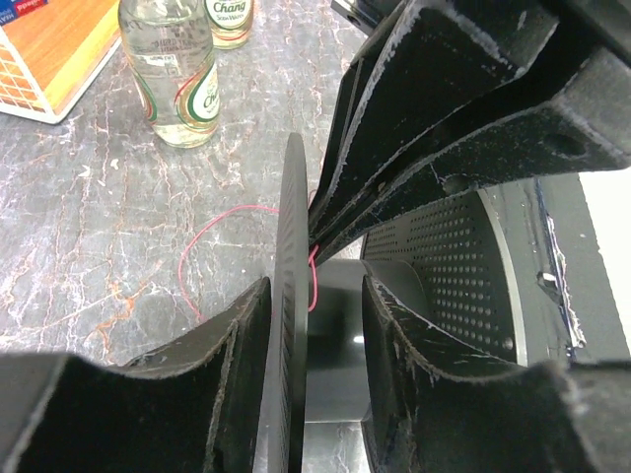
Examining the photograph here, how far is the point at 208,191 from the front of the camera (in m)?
0.344

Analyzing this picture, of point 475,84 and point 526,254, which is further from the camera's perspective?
point 526,254

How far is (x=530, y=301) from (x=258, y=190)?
263mm

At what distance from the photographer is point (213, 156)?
363 mm

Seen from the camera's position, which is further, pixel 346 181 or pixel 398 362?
pixel 346 181

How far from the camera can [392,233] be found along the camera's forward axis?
22.1cm

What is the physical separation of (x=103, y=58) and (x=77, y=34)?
36 millimetres

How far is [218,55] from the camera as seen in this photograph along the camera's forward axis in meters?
0.428

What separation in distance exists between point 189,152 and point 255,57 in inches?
5.98

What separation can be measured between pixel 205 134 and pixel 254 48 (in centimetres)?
15.4

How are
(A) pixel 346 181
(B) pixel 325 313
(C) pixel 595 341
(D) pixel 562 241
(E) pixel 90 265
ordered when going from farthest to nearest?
(D) pixel 562 241
(C) pixel 595 341
(E) pixel 90 265
(B) pixel 325 313
(A) pixel 346 181

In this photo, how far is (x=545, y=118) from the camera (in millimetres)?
71

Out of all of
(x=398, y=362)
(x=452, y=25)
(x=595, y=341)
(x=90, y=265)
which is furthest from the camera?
(x=595, y=341)

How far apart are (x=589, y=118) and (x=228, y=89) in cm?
39.3

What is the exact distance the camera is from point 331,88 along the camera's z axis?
0.430m

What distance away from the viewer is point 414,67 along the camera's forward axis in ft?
0.246

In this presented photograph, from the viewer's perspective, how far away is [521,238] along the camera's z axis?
1.217 feet

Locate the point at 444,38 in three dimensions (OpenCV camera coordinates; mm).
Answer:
(21, -34, 65)

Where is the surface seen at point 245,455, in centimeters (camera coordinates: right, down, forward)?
(-2.0, 5.7, 10.1)

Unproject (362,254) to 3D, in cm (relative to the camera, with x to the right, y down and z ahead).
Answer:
(2.9, 1.2, 27.2)

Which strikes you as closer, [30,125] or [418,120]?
[418,120]

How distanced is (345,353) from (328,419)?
37 millimetres

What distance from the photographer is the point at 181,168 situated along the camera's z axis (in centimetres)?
35.1
